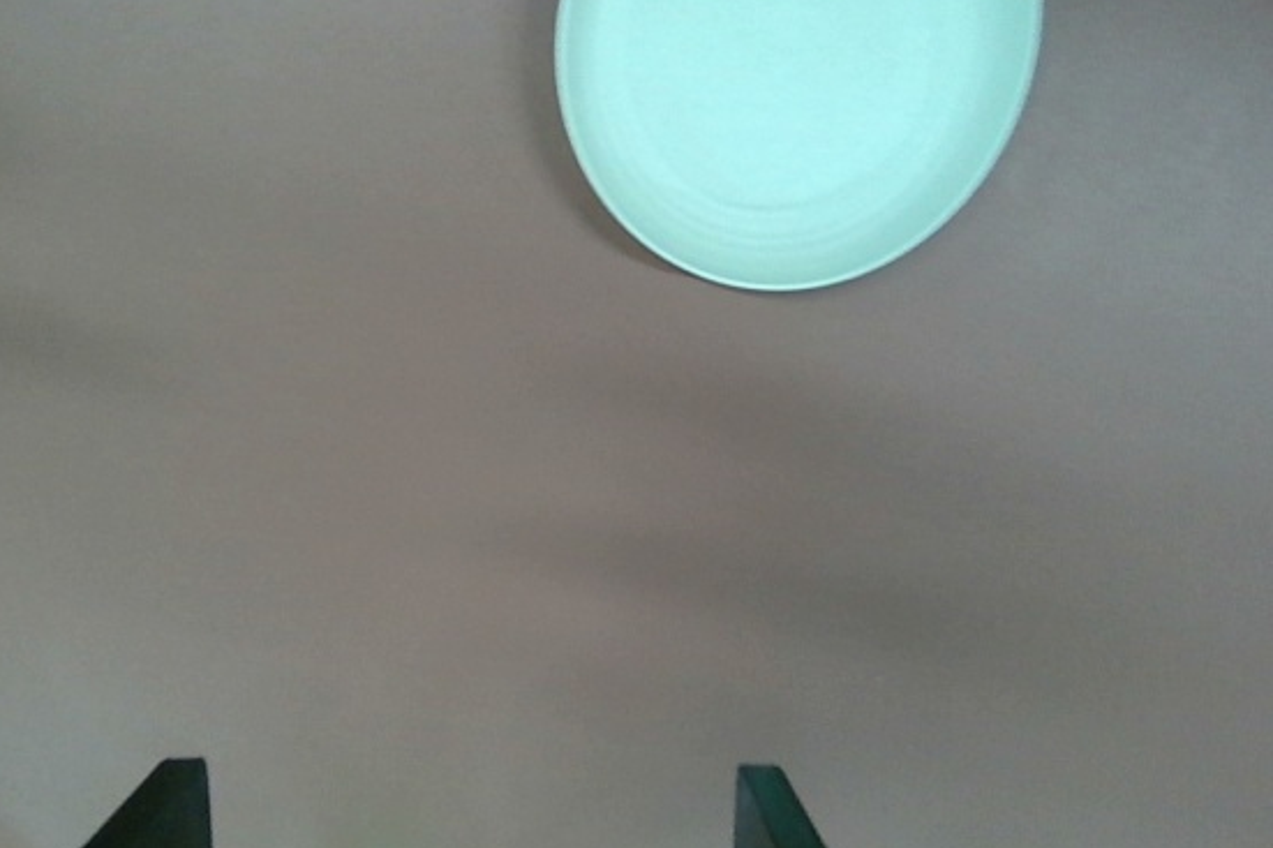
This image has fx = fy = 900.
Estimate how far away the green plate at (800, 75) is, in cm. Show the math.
Physical size ≈ 22.5 cm
Edges: (557, 95), (1026, 95)
Size in the image = 1026 - 557 = 469 px
Depth = focal length · physical size / size in the image = 900 · 22.5 / 469 = 43.2 cm
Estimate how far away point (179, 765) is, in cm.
14.4
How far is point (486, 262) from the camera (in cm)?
47.6
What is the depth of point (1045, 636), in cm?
55.9
